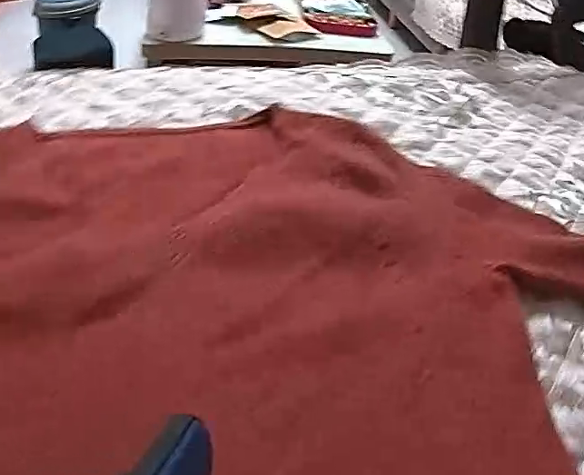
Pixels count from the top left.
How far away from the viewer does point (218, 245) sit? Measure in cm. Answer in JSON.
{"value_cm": 28.6}
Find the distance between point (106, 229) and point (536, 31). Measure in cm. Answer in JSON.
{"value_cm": 169.9}
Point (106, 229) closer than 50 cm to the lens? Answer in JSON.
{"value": true}
